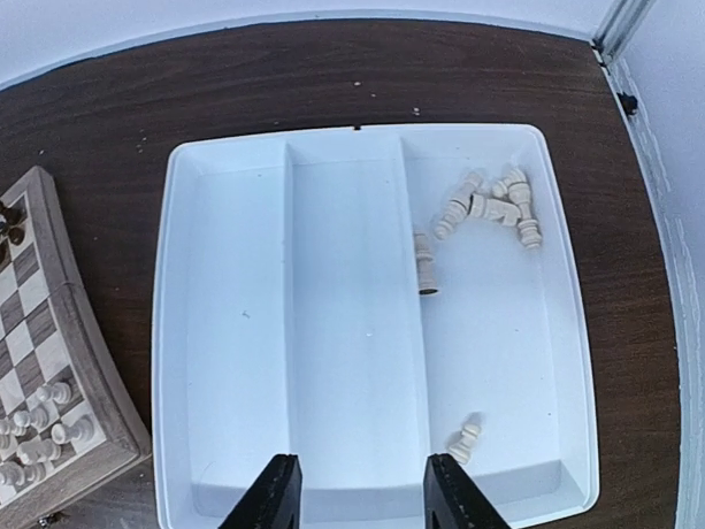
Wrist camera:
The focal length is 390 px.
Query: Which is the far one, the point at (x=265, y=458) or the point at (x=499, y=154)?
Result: point at (x=499, y=154)
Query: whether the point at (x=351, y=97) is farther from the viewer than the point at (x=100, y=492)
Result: yes
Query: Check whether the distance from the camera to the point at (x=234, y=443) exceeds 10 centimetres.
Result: yes
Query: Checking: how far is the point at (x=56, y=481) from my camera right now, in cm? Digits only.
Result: 20.2
